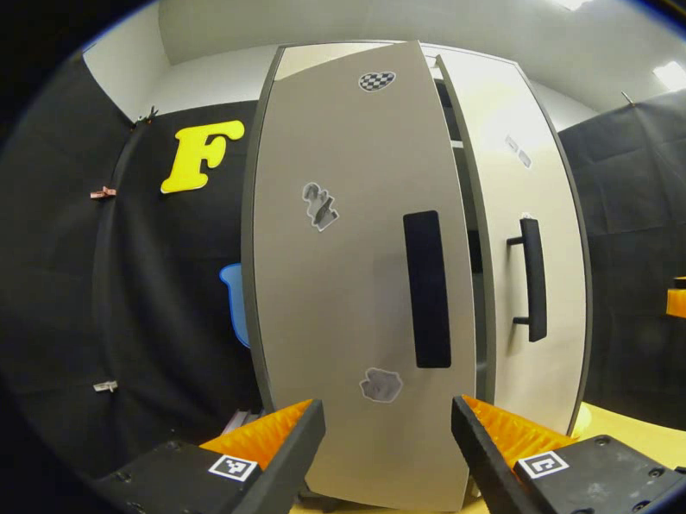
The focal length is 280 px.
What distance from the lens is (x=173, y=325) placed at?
75.5 cm

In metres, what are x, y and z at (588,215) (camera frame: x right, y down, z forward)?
(1.209, -0.267, 0.959)

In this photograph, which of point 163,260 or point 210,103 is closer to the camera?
point 163,260

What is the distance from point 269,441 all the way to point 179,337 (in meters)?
0.854

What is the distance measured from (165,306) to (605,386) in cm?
193.8

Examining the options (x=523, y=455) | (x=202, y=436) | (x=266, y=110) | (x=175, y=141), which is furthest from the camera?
(x=175, y=141)

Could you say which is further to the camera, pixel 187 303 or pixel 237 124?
pixel 237 124

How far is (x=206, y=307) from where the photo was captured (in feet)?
2.629

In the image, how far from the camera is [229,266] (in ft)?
2.758

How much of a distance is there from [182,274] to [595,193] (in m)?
1.798

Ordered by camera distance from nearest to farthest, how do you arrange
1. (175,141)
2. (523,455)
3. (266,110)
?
1. (523,455)
2. (266,110)
3. (175,141)

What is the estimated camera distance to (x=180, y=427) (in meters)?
0.688

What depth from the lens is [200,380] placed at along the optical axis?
752mm

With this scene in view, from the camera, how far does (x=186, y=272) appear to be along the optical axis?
795mm

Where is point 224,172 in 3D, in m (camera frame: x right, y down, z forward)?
(-0.425, -0.335, 0.873)

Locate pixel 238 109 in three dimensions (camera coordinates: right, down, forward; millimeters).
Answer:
(-448, -677, 915)

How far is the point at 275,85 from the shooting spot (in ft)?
1.247

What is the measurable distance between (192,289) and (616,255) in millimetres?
1745

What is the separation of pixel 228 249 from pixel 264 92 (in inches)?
23.17

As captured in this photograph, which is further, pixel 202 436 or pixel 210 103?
pixel 210 103

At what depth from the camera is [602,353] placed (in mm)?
814

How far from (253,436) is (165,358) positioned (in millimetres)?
886

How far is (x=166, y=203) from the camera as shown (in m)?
0.796
